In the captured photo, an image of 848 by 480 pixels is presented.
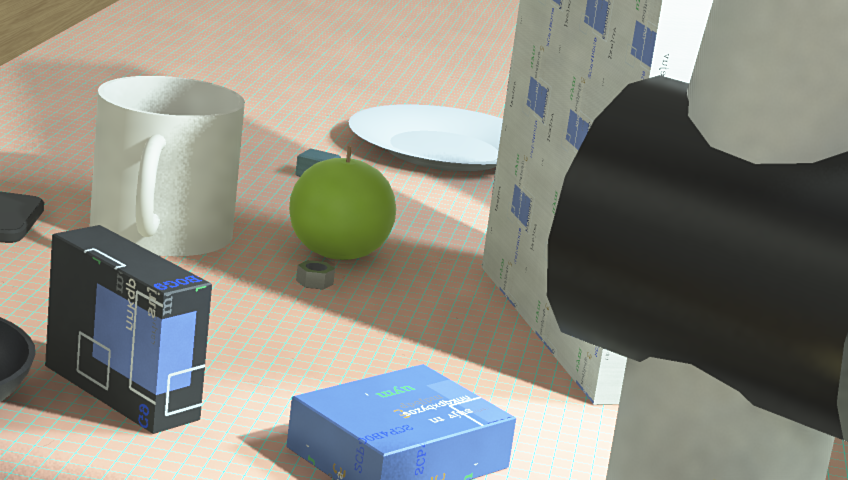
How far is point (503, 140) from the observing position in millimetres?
1048

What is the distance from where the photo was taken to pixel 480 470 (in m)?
0.815

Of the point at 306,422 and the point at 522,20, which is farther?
the point at 522,20

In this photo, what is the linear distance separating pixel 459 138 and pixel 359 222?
0.315 m

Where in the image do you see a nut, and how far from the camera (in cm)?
(315, 274), 101.3 cm

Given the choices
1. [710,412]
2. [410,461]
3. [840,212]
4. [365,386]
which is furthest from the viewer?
[365,386]

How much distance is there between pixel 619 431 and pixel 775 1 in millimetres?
166

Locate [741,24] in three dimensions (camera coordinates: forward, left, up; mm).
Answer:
(580, -106, 72)

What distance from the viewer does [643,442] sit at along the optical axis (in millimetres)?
614

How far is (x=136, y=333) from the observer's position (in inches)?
31.98

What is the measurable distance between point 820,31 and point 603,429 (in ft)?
1.183

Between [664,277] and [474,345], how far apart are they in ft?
1.291

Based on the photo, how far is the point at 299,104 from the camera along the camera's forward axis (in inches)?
54.53

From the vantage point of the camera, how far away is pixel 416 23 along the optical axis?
1.713m

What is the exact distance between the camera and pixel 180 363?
0.814 m

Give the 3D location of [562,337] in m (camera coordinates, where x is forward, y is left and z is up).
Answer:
(0.952, -0.076, -0.054)

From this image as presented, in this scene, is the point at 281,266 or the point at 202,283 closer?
the point at 202,283

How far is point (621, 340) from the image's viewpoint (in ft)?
1.998
